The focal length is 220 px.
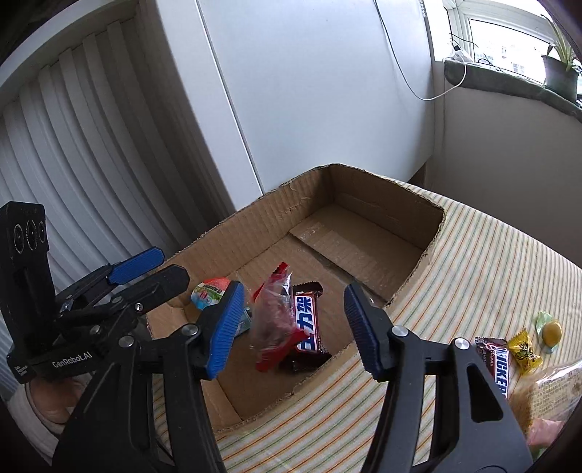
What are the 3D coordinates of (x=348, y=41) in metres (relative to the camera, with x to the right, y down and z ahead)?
(0.082, -0.275, 0.233)

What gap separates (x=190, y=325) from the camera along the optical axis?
0.250ft

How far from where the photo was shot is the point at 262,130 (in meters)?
0.221

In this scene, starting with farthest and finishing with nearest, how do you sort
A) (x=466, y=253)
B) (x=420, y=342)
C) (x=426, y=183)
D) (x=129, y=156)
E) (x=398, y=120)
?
(x=426, y=183), (x=398, y=120), (x=129, y=156), (x=466, y=253), (x=420, y=342)

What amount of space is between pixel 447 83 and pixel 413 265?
584mm

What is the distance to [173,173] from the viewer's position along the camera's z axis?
0.289m

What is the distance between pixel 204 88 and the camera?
0.515 ft

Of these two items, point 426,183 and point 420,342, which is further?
point 426,183

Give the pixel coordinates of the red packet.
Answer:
(273, 324)

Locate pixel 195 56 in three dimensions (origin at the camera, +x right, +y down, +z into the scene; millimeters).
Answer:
(-84, -150, 136)

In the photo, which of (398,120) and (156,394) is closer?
(156,394)

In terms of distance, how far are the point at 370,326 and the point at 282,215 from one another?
200 mm

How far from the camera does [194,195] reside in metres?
0.323

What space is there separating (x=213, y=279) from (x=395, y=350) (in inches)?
8.15

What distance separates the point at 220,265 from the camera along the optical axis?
23.8 centimetres

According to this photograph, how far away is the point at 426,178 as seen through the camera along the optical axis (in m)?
0.683

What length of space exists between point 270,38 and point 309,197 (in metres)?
0.201

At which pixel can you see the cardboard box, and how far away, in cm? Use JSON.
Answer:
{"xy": [364, 233], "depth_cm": 25.0}

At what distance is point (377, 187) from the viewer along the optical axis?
0.228 m
